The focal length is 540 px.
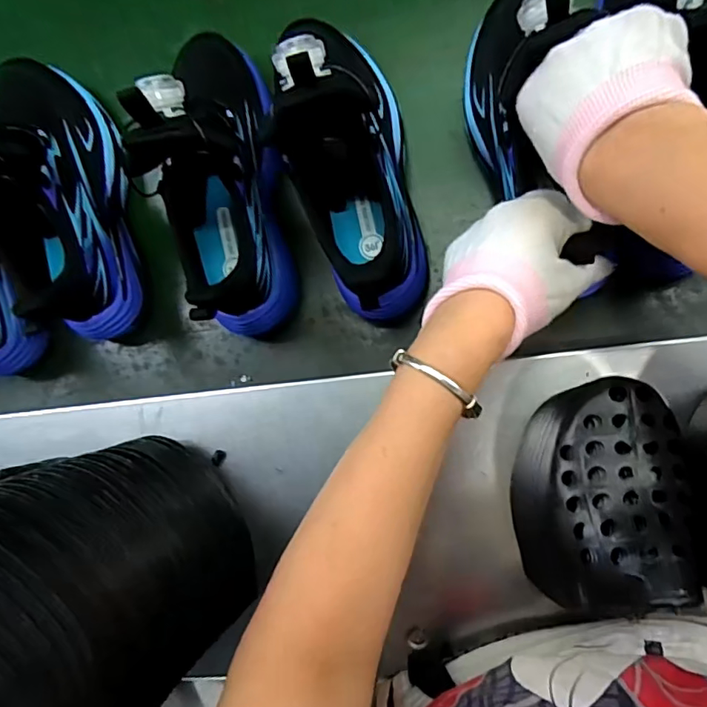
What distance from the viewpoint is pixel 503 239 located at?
0.314 metres

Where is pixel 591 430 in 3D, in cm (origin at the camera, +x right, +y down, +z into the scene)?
(13.3, 4.4, 28.1)

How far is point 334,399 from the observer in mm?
415

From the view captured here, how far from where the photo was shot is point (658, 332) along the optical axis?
391mm

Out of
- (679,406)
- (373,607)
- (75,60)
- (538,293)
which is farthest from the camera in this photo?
(75,60)

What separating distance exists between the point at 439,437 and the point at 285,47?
0.777ft

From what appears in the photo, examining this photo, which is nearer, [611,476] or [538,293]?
[611,476]

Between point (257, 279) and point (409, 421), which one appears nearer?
point (409, 421)

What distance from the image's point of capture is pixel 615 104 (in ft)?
0.855

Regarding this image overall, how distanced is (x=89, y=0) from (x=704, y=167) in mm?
525

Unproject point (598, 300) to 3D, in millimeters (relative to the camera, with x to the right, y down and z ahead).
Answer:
(192, -39, 407)

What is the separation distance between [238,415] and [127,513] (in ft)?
0.415

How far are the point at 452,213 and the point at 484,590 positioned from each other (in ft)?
0.987

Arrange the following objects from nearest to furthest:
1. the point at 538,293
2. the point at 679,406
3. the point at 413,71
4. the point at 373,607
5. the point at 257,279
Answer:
the point at 373,607, the point at 538,293, the point at 679,406, the point at 257,279, the point at 413,71

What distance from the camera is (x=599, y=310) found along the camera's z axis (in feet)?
1.335

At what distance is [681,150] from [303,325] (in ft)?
0.994

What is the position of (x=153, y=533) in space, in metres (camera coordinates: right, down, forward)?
(-0.123, 0.115, 0.338)

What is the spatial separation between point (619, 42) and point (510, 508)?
0.925ft

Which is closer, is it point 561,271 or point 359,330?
point 561,271

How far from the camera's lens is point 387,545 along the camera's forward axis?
271mm

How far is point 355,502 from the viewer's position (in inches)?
10.60

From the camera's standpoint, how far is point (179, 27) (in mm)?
501

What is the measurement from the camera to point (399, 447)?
10.95 inches
